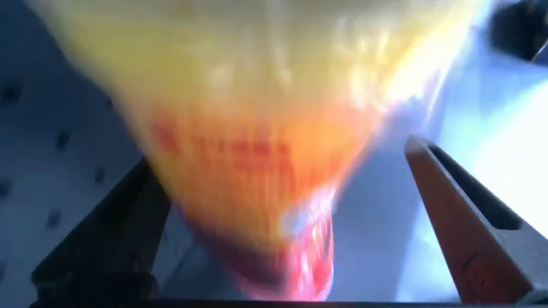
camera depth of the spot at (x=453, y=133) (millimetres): 270
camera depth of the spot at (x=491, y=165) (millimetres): 255
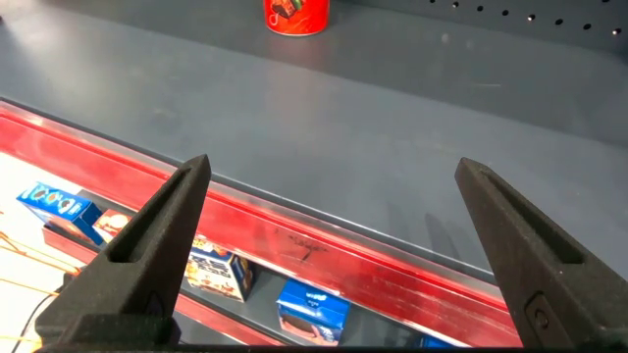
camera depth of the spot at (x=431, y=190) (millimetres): 183
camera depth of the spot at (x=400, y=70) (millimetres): 256
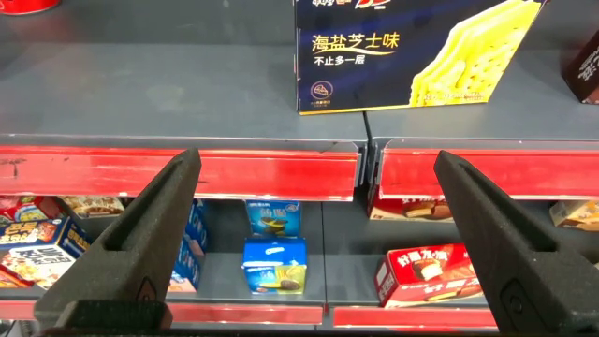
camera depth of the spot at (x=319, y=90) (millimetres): 233
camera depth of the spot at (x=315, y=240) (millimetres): 613
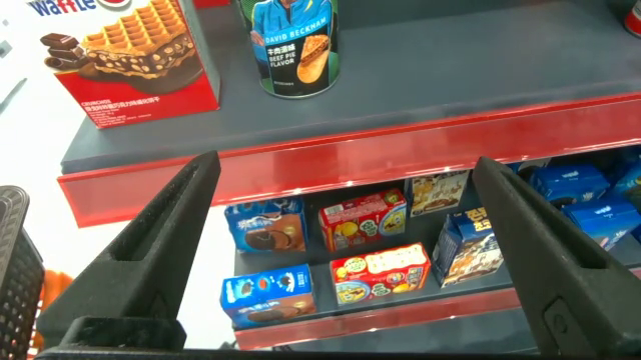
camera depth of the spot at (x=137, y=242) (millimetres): 84
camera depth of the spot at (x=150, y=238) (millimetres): 86
